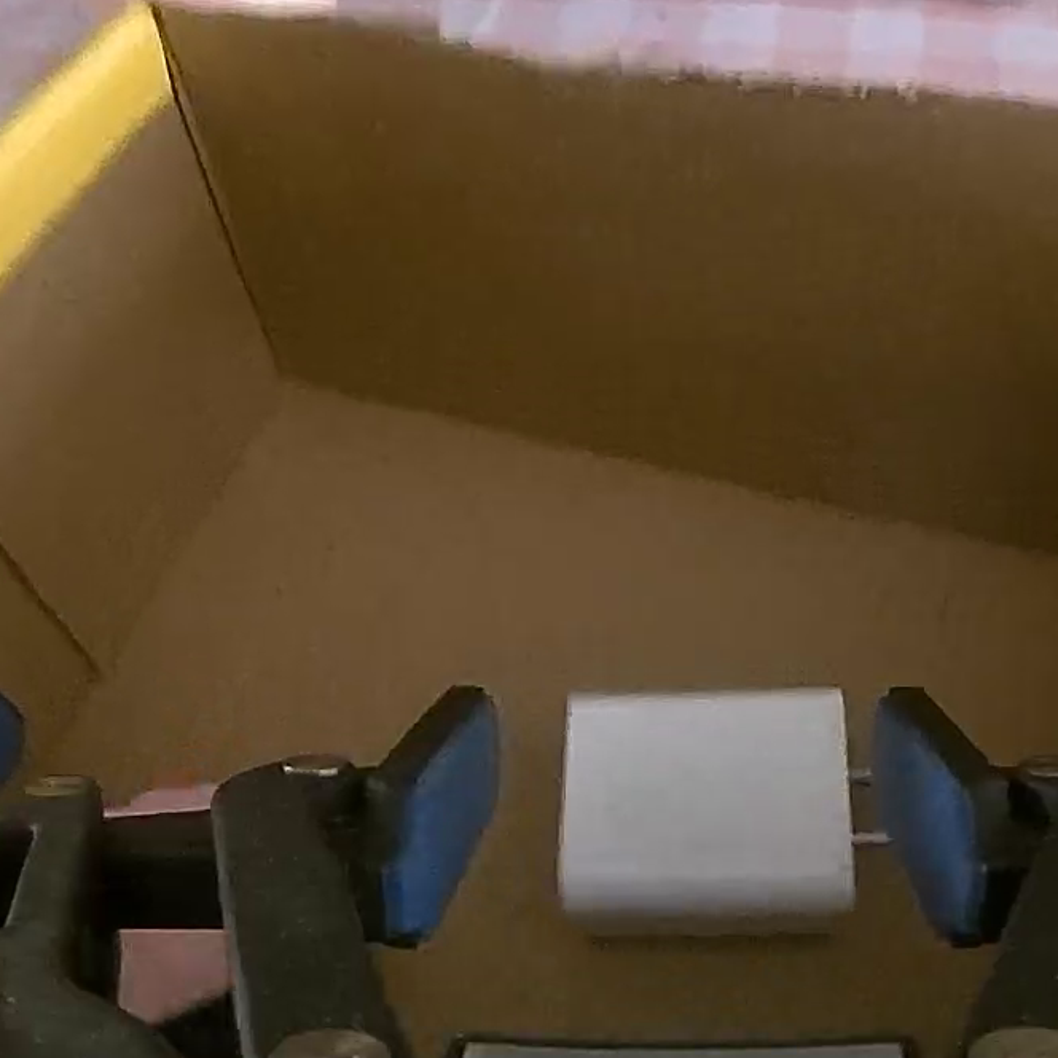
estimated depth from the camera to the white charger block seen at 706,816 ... 20 cm.
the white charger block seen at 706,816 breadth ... 5 cm.
